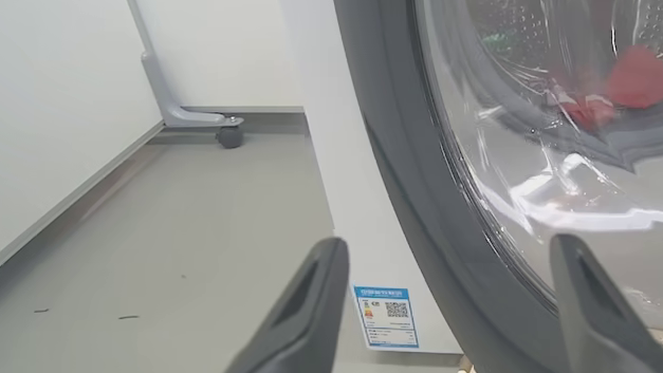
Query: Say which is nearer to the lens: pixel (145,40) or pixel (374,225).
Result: Pixel (374,225)
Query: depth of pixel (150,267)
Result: 92.5 cm
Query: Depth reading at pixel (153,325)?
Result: 80.1 cm
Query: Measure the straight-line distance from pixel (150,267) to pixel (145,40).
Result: 59.1 cm
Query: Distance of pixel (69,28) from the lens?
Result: 109.1 cm
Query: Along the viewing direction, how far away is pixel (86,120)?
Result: 114.1 cm
